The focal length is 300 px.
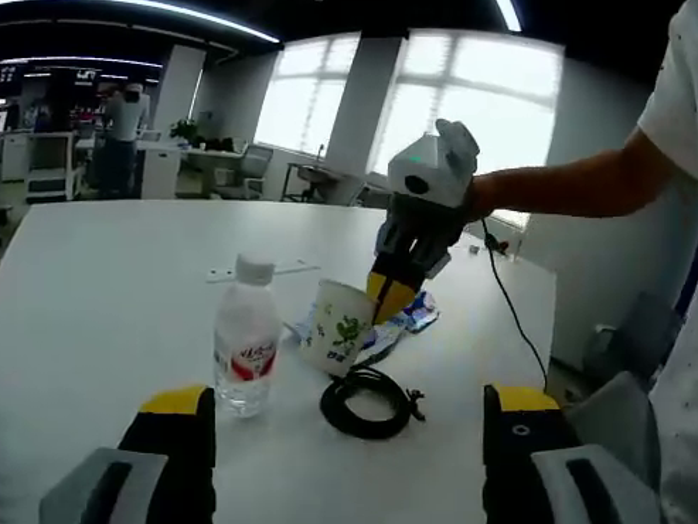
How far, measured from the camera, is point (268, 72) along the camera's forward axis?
13.523 feet

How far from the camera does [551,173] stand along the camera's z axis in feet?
0.975

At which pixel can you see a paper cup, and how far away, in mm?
[344,326], 267 mm

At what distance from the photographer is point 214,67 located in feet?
16.942

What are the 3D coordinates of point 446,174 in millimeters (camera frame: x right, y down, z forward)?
(83, -74, 237)

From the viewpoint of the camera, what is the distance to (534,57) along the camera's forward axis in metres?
1.855

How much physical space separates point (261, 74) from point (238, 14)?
4.086 feet

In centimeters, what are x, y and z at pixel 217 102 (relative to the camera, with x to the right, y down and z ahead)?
(-276.6, -333.2, 516.2)

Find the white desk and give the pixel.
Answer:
(85, 292)

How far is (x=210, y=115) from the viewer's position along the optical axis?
5.283 metres

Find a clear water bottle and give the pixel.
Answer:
(248,336)

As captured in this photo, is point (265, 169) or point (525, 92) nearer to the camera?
point (525, 92)

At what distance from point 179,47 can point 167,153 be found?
3489mm

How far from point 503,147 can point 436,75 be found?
3.470 ft

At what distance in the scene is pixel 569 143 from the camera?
1808mm

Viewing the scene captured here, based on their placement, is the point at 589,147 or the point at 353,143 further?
the point at 353,143

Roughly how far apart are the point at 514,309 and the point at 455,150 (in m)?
0.753

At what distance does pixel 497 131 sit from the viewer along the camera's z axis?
2.250 metres

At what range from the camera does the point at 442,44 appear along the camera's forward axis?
2.412 m

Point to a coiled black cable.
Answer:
(368,404)

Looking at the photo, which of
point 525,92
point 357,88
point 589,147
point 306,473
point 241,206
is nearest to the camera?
point 306,473
